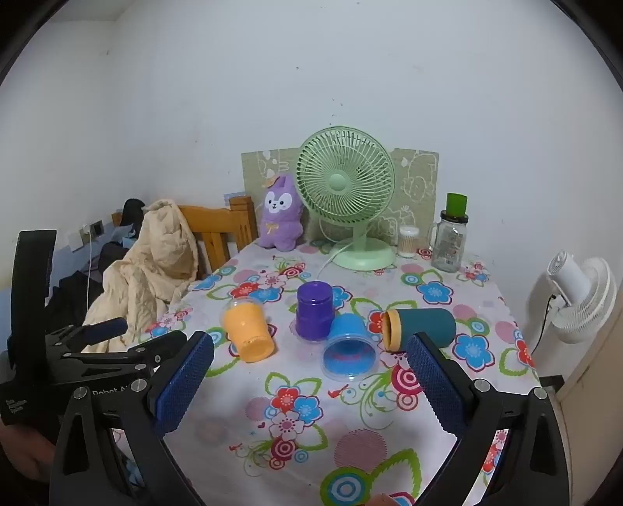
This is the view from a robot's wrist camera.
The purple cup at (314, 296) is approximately 56 mm in width.
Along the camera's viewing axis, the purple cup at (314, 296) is 339 mm out.
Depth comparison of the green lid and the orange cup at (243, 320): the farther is the green lid.
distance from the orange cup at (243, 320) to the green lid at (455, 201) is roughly 500 mm
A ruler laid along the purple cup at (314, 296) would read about 92 mm.
